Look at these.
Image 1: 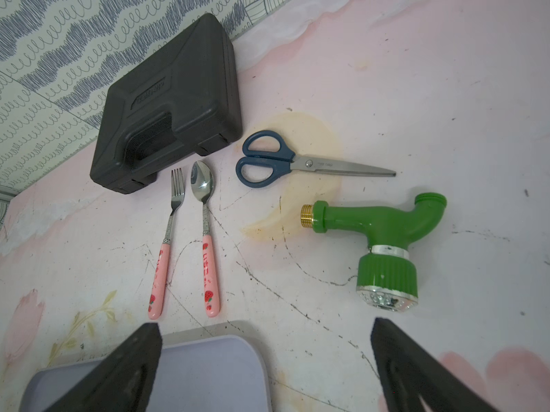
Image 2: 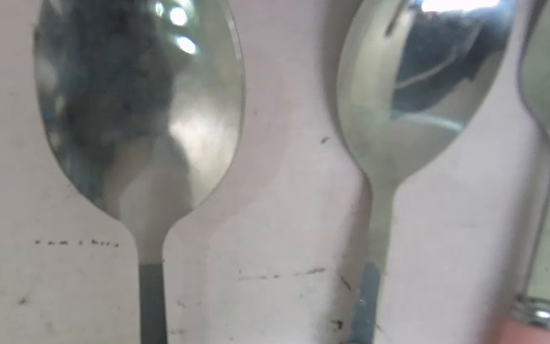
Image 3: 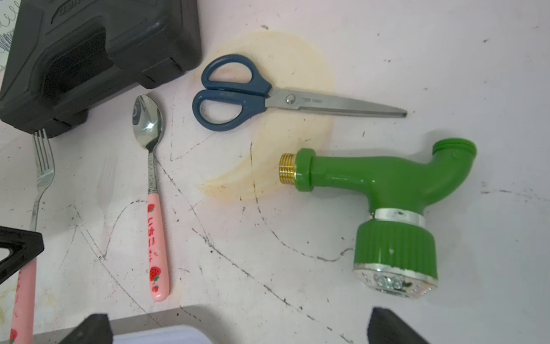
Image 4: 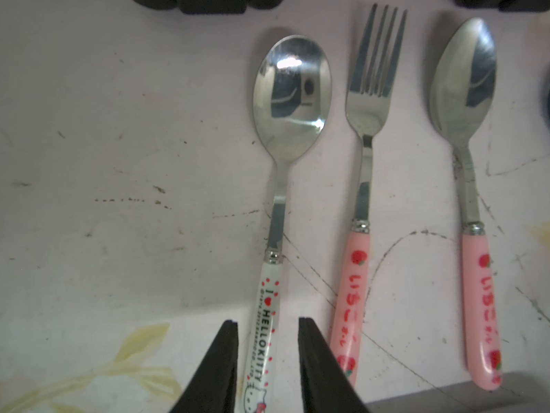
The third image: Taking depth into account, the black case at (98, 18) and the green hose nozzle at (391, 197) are 11.2 in apart.
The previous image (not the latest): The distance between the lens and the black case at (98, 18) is 9.6 in.
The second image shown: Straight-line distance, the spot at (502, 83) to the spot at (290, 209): 2.3 in.
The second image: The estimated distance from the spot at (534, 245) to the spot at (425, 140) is 1.6 in.
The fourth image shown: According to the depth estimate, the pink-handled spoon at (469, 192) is 4.9 in from the camera.
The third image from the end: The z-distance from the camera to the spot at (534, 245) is 4.8 in.
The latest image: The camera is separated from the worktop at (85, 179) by 4.2 in.
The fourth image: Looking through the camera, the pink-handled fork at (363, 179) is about 4.7 in away.
